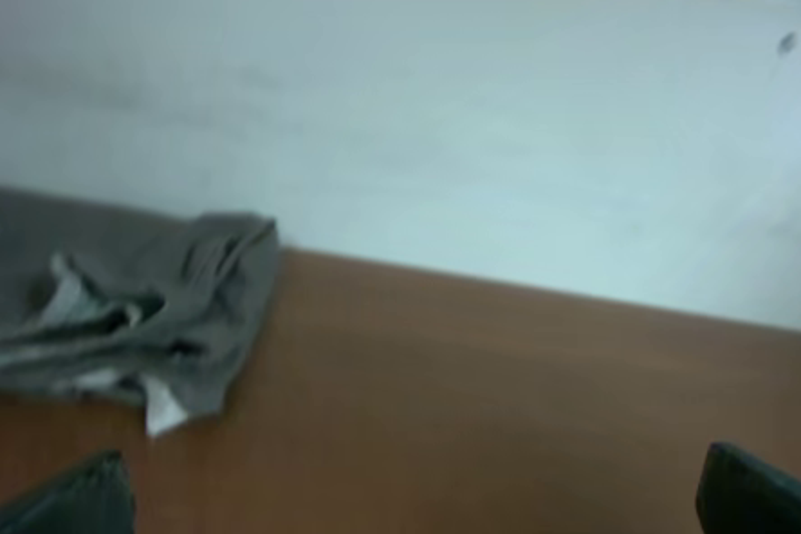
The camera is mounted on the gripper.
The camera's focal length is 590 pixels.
> After going 7.3 inches forward, am I still short of the grey fabric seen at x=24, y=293?
Yes
> how far is the grey fabric off the gripper centerline, left or right in inches?
Left by 10.7 inches
